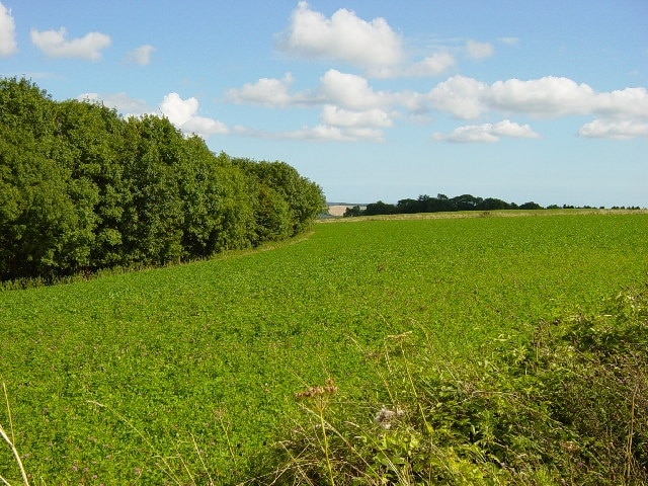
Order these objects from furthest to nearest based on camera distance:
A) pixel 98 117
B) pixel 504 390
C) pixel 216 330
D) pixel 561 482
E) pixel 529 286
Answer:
pixel 98 117 → pixel 529 286 → pixel 216 330 → pixel 504 390 → pixel 561 482

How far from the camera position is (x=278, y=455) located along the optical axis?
4711 millimetres

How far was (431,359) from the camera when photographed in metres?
5.67

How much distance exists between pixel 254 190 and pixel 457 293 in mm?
34690

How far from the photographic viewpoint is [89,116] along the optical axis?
1406 inches

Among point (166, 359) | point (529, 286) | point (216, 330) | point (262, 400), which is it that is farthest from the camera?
point (529, 286)

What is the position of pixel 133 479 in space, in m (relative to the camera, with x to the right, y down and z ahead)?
(-2.89, 3.58, 8.73)

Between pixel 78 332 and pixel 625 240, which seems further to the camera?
pixel 625 240

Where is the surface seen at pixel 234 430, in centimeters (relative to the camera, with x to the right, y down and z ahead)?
(-157, 330, 1012)

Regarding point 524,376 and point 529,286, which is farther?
point 529,286

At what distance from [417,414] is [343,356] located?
30.5 ft

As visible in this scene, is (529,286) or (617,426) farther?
(529,286)

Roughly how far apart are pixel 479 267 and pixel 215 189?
22.0 m

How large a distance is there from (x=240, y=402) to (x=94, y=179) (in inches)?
1079

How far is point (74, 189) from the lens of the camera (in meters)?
32.1

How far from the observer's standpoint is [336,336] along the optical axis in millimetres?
16016

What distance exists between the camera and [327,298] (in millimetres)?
21500

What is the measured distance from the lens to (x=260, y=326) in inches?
685

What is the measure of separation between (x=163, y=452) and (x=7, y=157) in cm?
2479

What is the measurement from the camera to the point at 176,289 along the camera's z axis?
25656 millimetres

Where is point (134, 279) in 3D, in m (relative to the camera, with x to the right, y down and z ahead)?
(-10.00, 1.95, 30.38)

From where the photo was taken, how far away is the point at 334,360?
13.8 m

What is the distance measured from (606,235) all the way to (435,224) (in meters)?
29.1
